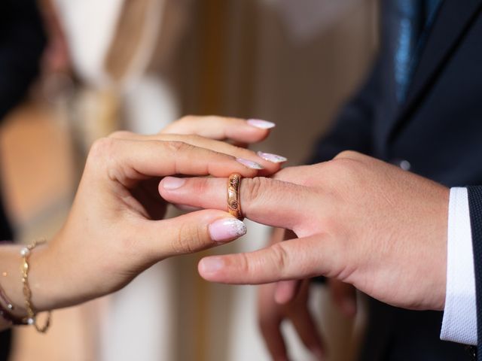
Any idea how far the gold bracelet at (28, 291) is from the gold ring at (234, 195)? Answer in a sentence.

The Euclidean distance from the gold bracelet at (28, 291) to the gold ring at (234, 195) measures 5.6 in.

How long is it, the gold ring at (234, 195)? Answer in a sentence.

The longest measurement of the gold ring at (234, 195) is around 0.9 in.

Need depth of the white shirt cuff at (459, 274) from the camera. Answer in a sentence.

The depth of the white shirt cuff at (459, 274) is 15.1 in.

